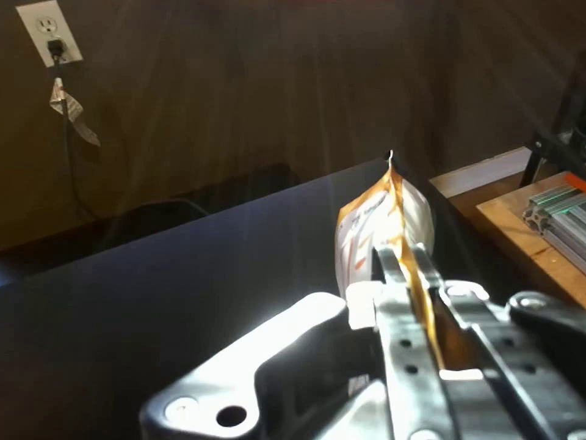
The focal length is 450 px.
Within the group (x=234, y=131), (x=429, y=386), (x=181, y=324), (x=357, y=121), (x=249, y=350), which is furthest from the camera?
(x=357, y=121)

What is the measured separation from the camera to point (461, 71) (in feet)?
4.18

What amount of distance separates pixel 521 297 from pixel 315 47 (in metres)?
1.05

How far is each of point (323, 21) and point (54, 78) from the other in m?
0.58

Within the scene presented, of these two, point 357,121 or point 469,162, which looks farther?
point 469,162

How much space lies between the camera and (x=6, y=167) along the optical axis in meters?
0.99

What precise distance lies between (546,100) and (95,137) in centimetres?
138.0

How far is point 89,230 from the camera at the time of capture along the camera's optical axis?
46.12 inches

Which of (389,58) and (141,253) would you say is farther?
(389,58)

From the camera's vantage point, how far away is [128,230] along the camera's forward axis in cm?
115.2

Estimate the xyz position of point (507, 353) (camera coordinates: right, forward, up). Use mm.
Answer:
(45, 91, -28)

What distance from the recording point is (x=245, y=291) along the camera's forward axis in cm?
51.2

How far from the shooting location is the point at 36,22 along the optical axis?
83.6 centimetres

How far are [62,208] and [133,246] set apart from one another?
621 millimetres

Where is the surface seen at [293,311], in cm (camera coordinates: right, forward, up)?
(0.0, 11.9, -2.4)

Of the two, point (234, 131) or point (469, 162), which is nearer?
point (234, 131)

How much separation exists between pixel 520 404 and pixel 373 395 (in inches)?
1.05

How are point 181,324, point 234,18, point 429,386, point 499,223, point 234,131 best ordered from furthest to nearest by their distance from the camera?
point 234,131
point 234,18
point 499,223
point 181,324
point 429,386

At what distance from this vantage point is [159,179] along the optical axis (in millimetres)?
1153

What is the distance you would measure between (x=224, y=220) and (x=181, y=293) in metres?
0.12

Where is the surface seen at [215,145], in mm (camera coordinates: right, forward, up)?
(-195, 1152, 188)

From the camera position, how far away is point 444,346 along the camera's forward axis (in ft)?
0.40

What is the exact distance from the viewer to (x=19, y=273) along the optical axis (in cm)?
108.4
